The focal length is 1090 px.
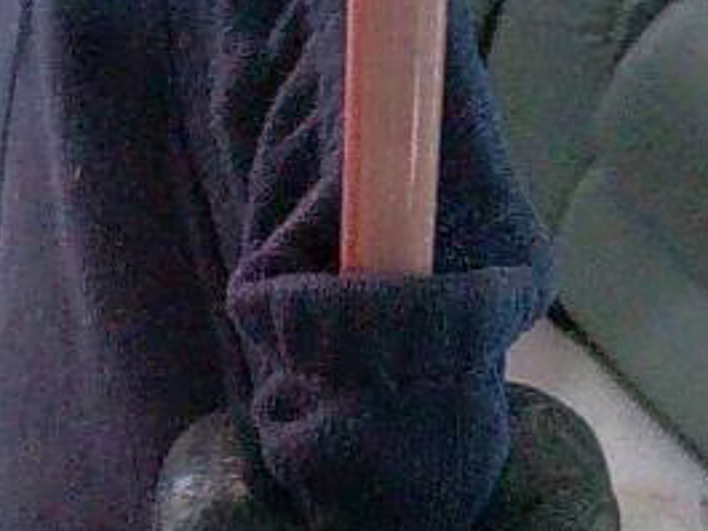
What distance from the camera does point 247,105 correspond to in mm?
97

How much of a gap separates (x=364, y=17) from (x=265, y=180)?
2.2cm

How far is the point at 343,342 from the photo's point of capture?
6.8cm

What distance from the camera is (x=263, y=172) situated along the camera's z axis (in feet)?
0.295

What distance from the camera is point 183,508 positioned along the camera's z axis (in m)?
0.072

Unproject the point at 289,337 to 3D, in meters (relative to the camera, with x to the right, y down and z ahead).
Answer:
(-0.004, 0.005, 0.069)

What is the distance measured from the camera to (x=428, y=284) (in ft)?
0.223

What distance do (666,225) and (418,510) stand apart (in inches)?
41.43

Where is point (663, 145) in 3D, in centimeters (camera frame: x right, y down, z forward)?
(28.9, -10.9, 105.7)

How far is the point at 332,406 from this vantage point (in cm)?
6.9

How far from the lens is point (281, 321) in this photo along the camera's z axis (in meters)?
0.069

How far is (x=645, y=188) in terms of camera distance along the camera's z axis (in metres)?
1.087

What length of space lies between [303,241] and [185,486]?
0.019m

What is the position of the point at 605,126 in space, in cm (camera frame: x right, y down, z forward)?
(24.5, -13.2, 110.7)

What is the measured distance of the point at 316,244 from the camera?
78 mm
